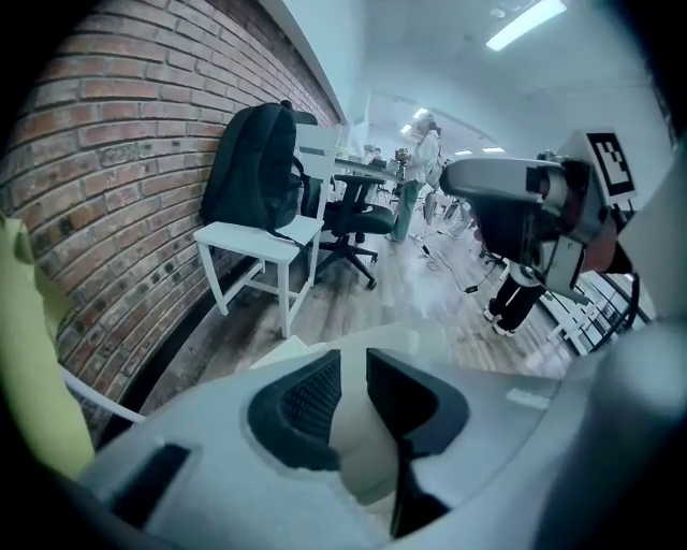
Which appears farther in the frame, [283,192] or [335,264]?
[335,264]

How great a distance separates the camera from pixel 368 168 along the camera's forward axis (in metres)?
1.159

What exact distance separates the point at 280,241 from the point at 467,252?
9.787 ft

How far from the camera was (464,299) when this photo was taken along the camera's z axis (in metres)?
1.237

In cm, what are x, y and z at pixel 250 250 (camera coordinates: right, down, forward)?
(-27.8, -6.1, 42.6)

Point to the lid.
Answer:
(360, 430)

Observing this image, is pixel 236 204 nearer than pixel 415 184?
Yes

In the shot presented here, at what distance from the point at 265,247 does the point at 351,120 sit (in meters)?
2.825

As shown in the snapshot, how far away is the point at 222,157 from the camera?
419mm

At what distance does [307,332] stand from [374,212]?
2.553 ft

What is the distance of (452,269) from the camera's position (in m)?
1.698

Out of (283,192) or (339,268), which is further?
(339,268)

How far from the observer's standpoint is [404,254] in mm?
1715

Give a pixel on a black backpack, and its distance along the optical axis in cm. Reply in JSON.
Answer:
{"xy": [258, 161], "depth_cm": 45.0}

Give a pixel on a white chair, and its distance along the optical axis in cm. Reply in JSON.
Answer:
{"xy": [262, 242], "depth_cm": 47.4}

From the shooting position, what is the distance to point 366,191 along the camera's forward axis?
1.167 m

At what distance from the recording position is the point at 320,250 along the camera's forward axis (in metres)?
1.318

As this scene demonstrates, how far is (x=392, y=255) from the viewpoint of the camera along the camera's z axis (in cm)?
162.5

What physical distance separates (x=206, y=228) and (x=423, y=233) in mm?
2801

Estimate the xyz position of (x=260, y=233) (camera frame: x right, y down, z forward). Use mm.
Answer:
(-300, -132, 514)
